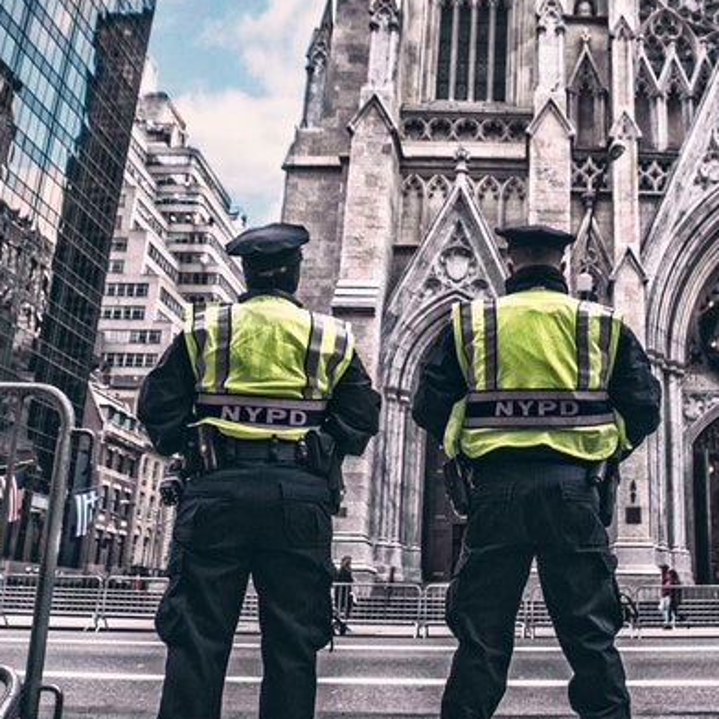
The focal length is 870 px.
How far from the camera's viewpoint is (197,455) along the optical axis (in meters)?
3.40

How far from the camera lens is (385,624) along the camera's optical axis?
564 inches

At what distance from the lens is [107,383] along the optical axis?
2462 inches

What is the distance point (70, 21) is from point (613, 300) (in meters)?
35.3

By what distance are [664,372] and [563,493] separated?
58.0 feet

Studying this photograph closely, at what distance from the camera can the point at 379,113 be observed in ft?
69.2

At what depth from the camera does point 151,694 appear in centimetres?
568

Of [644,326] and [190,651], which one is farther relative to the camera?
[644,326]

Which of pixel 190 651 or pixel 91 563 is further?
pixel 91 563

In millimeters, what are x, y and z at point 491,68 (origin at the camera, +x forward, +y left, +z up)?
(23466, -3581, 7844)

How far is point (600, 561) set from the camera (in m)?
3.31

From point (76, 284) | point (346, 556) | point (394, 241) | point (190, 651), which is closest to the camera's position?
point (190, 651)

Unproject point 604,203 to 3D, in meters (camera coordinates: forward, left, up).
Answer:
(21.53, -6.09, 3.89)

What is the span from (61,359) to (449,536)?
99.4 feet

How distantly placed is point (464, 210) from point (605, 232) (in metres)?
3.52

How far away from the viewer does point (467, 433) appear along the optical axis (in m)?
3.64

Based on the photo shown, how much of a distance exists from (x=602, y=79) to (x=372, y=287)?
29.4 ft

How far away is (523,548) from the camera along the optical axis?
335 centimetres

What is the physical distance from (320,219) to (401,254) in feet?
7.44

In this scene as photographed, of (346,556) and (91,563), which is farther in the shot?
(91,563)

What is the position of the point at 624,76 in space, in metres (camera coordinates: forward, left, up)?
(21.85, -6.70, 7.16)

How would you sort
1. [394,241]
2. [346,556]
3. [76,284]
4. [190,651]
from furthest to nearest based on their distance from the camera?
[76,284], [394,241], [346,556], [190,651]

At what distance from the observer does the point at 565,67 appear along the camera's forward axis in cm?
2302
